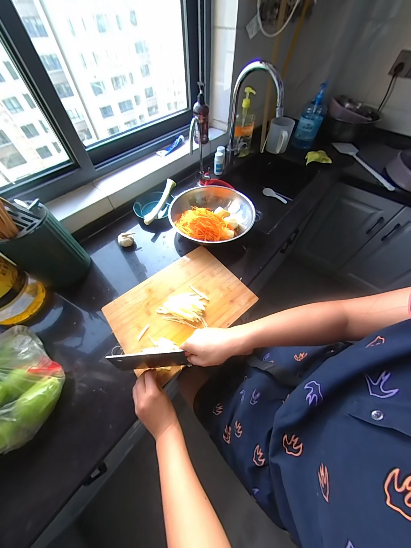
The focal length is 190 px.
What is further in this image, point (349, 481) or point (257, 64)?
point (257, 64)

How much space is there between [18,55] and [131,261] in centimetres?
56.1

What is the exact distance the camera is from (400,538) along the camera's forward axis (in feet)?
0.439

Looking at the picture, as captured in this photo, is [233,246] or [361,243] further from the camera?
[361,243]

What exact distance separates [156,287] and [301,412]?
1.470 feet

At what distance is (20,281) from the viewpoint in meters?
0.501

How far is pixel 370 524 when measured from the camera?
15.1 cm

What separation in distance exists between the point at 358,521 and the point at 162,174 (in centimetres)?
100.9

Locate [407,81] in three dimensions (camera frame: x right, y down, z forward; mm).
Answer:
(1168, -1113, 1085)

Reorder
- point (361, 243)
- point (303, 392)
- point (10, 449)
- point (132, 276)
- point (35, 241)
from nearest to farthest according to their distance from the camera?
1. point (303, 392)
2. point (10, 449)
3. point (35, 241)
4. point (132, 276)
5. point (361, 243)

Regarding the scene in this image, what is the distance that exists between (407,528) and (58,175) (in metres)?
1.003

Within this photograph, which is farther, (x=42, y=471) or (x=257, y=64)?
(x=257, y=64)

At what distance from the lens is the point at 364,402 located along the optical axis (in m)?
0.205

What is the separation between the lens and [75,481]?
36.1 cm

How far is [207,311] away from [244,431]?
10.52 inches

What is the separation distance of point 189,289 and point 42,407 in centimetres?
40.7

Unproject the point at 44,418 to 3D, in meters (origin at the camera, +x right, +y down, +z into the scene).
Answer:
(-0.335, 0.301, 0.391)

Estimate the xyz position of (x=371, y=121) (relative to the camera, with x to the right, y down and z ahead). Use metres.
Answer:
(0.995, -0.909, 1.125)

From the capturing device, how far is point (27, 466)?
39.4cm

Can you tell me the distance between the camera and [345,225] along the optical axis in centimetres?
109.3

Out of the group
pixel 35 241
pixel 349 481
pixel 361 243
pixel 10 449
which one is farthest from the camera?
pixel 361 243

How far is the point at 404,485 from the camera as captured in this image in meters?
0.145

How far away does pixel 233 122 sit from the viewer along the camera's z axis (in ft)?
3.125
